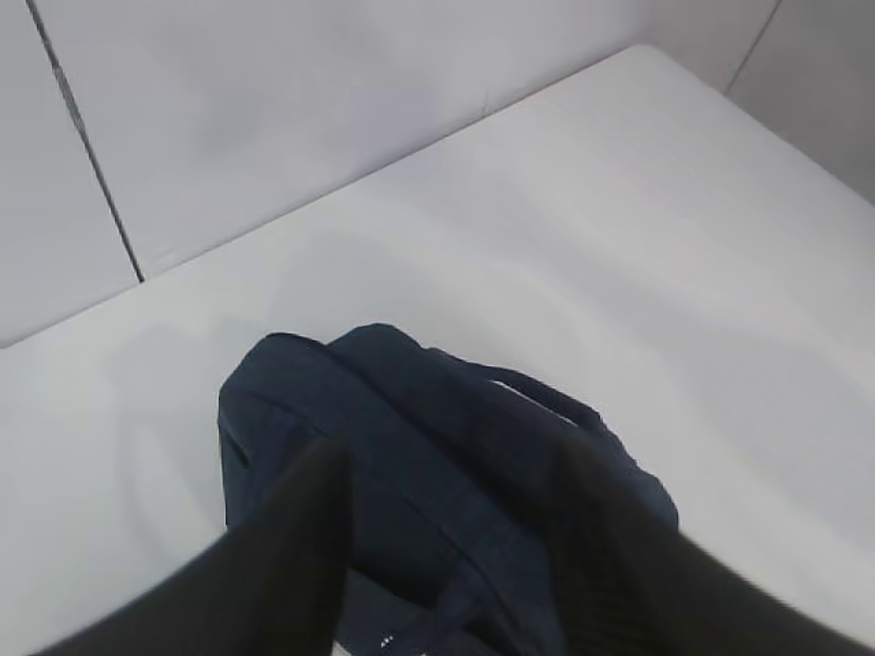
Is the closest approach of the TCP's axis to the lunch bag @ 412,412 within 50 mm?
[A] Yes
[B] No
[B] No
Along the approach direction, how far must the gripper still advance to reach the lunch bag @ 412,412?
[A] 362 mm
[B] 42 mm
[C] 176 mm
[D] 86 mm
[C] 176 mm
